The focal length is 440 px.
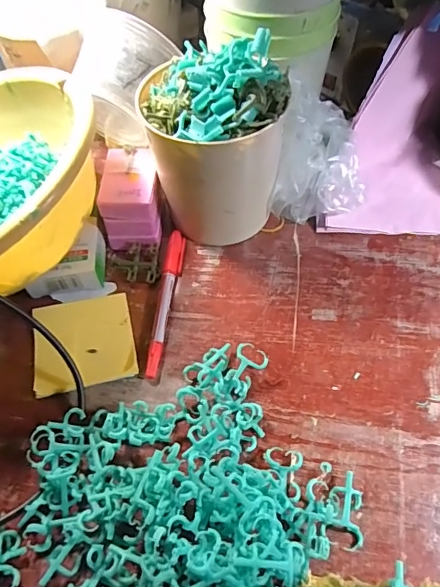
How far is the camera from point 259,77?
0.307 meters

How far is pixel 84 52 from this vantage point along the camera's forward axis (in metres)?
0.377

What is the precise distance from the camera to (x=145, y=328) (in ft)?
1.171

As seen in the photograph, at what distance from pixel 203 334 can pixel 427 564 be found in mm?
206

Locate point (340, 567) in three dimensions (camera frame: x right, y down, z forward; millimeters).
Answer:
(70, 160, 260)

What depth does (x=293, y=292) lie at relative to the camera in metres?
0.372

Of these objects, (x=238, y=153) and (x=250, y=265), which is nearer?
(x=238, y=153)

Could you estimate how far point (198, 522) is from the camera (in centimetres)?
25.0

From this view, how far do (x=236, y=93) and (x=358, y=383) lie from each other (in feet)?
0.738

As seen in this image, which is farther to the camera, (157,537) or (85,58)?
(85,58)

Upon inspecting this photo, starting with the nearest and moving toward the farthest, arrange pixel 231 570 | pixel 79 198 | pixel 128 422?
pixel 231 570, pixel 128 422, pixel 79 198

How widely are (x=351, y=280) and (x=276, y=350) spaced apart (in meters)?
0.094

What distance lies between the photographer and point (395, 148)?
44.3cm

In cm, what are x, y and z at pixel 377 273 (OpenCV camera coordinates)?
(13.4, -1.7, 38.0)

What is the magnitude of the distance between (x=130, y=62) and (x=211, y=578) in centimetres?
35.9

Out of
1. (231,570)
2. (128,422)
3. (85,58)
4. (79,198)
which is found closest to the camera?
(231,570)

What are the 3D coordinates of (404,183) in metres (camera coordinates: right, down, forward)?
(0.178, -0.106, 0.428)

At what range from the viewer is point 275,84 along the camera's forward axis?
317mm

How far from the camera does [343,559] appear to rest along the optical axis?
0.262 metres

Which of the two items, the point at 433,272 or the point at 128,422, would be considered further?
the point at 433,272

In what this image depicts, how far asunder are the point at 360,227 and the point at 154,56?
0.747ft

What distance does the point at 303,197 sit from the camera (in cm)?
40.7

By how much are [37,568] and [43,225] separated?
21.4 cm
